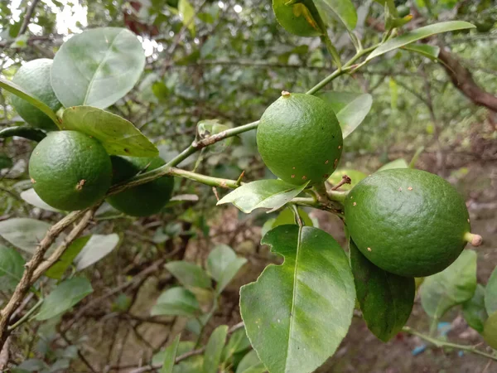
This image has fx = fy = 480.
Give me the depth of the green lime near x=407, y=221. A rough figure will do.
The camera is 19 centimetres from the green lime near x=407, y=221.

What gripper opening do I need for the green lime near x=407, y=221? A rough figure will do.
About 4 centimetres.

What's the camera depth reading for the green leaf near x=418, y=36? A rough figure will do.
24 centimetres.

